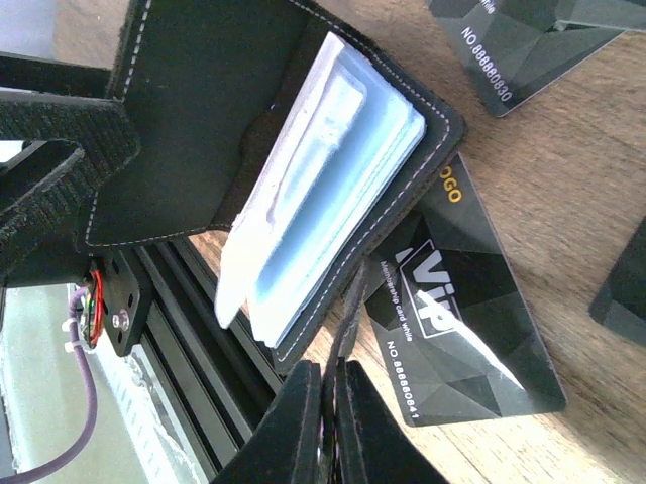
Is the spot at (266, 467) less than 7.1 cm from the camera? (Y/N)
Y

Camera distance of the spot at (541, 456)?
10.8 cm

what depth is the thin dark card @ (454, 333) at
12.4 cm

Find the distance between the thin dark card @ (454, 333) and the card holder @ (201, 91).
11.0 cm

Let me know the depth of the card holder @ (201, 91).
12.1 cm

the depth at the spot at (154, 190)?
14.3 cm

